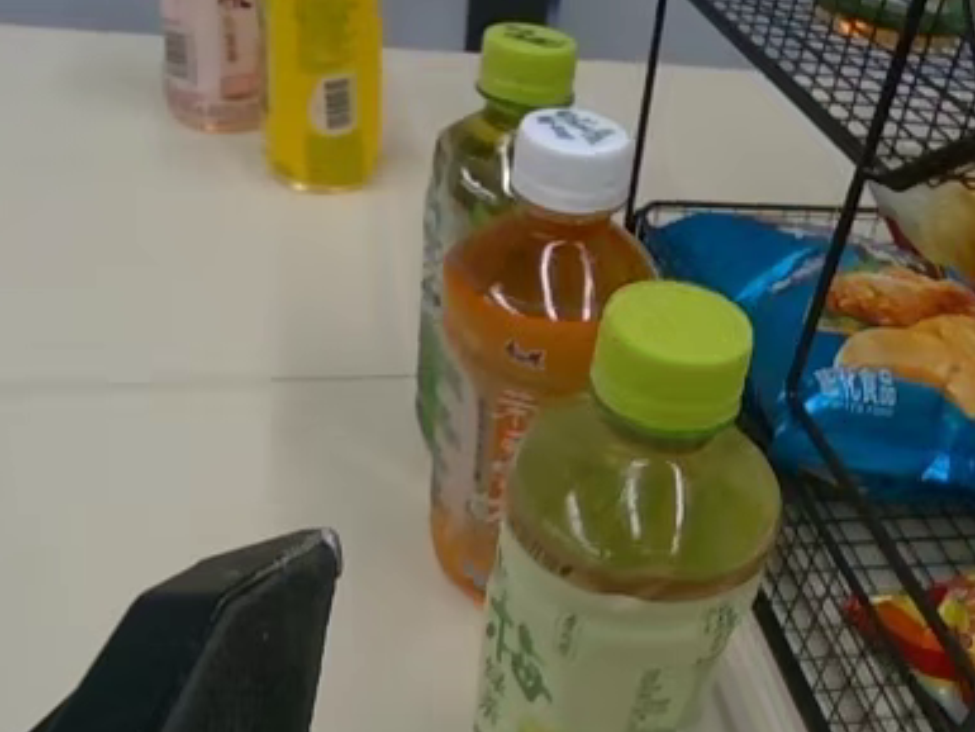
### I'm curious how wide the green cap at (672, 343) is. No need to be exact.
3 centimetres.

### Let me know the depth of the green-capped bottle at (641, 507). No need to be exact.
20 centimetres.

